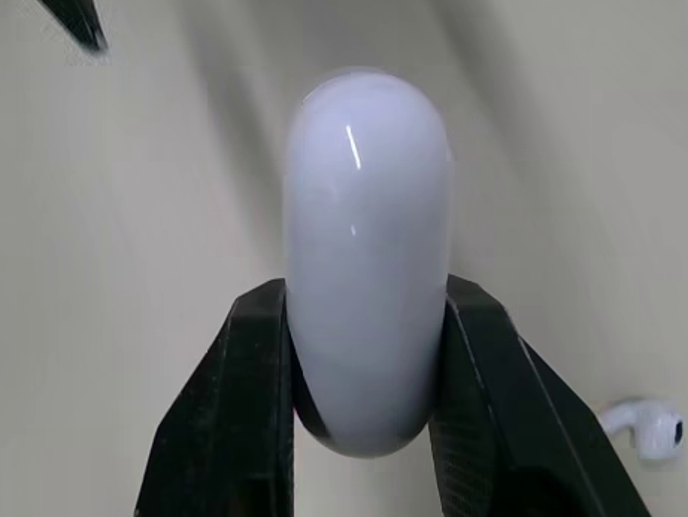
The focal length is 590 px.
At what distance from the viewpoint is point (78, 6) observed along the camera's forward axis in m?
0.097

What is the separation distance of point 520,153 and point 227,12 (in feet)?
0.384

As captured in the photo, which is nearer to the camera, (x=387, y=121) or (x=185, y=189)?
(x=387, y=121)

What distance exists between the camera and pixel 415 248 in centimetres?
6.9

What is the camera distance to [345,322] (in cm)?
7.0

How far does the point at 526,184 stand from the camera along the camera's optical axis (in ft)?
0.654

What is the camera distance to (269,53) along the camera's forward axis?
207mm

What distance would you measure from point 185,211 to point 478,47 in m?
0.119

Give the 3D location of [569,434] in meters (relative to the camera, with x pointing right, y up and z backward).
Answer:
(0.024, -0.019, -0.065)

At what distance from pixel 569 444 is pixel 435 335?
0.019m

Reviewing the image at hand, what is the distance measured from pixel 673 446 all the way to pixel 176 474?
0.163m

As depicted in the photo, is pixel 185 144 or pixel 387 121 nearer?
pixel 387 121

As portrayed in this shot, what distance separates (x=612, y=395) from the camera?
0.184m

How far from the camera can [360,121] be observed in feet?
0.223

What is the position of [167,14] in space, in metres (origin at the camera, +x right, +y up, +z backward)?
(-0.066, 0.091, -0.209)

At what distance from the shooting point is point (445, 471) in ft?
0.247

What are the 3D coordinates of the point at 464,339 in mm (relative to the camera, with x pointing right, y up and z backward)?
(14, -10, -71)

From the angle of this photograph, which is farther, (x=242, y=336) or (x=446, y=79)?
(x=446, y=79)

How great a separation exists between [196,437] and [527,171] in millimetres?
165

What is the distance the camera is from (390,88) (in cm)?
7.1
